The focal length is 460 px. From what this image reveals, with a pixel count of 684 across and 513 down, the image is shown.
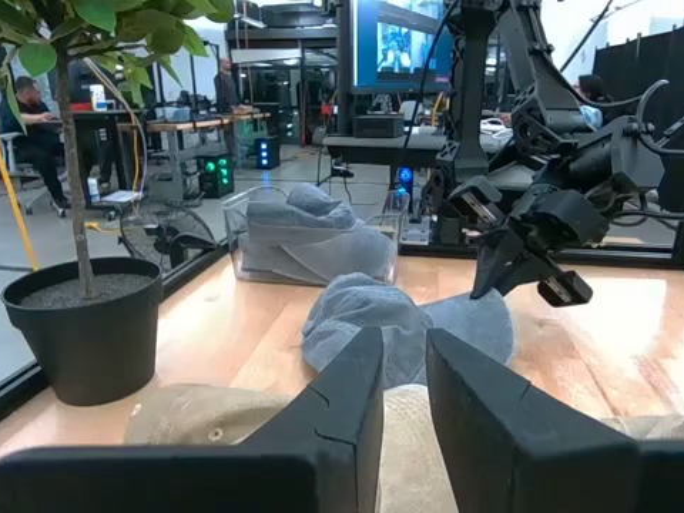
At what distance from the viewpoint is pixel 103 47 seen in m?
0.341

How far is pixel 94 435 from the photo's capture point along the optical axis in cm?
35.3

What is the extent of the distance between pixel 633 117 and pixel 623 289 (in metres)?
0.273

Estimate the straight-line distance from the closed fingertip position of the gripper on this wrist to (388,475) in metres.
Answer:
0.185

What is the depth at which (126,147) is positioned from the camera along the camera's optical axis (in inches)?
140.67

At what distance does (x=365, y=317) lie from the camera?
0.403 meters

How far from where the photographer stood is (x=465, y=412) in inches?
2.96

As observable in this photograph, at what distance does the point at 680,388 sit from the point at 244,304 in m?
0.464

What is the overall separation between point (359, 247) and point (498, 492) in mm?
508

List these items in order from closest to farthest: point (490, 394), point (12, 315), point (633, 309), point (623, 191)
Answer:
point (490, 394)
point (12, 315)
point (623, 191)
point (633, 309)

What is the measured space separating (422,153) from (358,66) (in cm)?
25.2

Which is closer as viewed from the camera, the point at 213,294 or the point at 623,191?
the point at 623,191

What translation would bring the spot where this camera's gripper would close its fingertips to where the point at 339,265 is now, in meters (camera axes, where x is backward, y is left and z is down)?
(-0.478, 0.016, -0.008)

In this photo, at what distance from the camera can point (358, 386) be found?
75 mm

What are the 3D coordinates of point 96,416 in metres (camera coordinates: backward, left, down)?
(-0.374, 0.198, 0.129)

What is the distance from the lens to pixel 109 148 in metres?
3.569

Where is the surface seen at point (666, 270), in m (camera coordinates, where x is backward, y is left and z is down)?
(-0.671, -0.486, 0.020)

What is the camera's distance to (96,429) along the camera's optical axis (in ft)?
1.177

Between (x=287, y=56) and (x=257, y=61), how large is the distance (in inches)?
11.53

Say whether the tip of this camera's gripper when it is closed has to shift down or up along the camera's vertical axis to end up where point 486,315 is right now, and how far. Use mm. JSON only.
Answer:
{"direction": "down", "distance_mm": 38}

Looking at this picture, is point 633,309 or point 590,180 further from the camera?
point 633,309

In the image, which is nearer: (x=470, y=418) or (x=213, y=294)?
(x=470, y=418)

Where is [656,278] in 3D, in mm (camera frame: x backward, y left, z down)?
(-642, -450, 32)

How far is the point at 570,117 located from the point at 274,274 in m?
0.411

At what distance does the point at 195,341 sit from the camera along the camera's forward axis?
490 mm

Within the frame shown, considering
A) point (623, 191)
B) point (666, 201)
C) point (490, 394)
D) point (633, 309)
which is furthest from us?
point (666, 201)

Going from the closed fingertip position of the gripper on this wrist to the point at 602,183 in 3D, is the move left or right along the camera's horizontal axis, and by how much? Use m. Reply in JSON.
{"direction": "right", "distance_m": 0.235}
